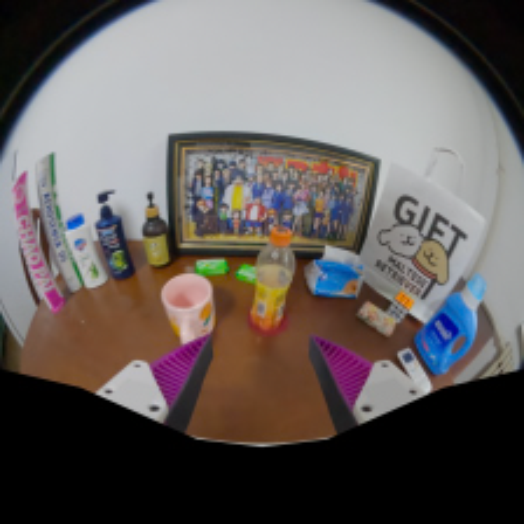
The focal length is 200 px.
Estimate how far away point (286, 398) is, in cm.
28.3
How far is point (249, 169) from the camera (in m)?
0.506
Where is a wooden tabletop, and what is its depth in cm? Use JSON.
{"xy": [118, 328], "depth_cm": 34.4}
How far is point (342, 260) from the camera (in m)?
0.477
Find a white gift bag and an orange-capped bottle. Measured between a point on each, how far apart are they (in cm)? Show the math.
White gift bag: at (424, 235), depth ≈ 38.3 cm
Orange-capped bottle: at (274, 284), depth ≈ 32.2 cm
Offset across the image ≈ 39.4 cm
Depth offset = 38.3 - 32.2 = 6.1 cm
Distance = sqrt(offset across the image^2 + depth offset^2) = sqrt(39.4^2 + 6.1^2) = 39.9 cm
